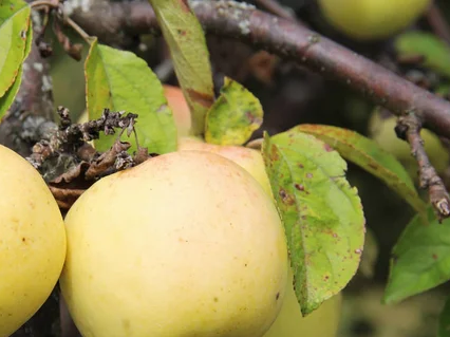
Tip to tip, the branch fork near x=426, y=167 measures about 4 cm.
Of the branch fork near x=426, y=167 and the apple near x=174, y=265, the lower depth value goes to the apple.
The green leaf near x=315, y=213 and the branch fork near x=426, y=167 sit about 5 cm from each other.
